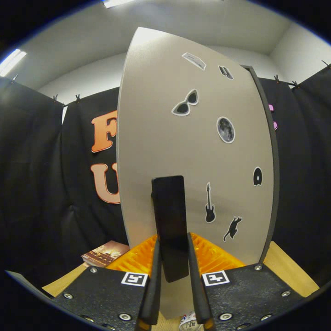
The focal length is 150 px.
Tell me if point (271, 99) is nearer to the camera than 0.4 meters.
No.
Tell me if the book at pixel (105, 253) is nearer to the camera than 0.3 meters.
No.
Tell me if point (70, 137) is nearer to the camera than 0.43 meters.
No.
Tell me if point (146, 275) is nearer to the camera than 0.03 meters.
No.
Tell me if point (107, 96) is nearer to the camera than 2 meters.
Yes.
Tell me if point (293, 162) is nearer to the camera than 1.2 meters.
Yes.
